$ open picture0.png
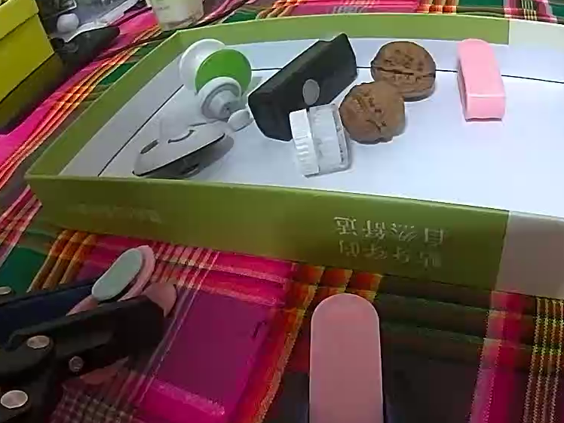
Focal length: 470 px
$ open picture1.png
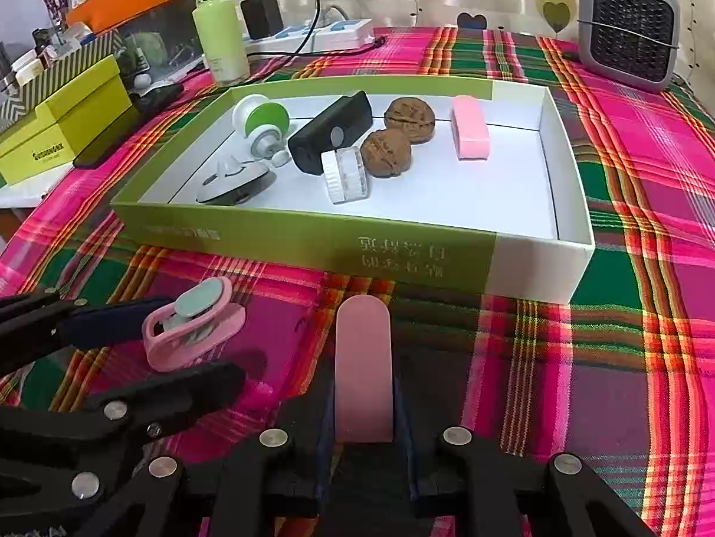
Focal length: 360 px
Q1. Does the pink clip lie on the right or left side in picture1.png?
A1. left

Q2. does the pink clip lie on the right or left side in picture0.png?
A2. right

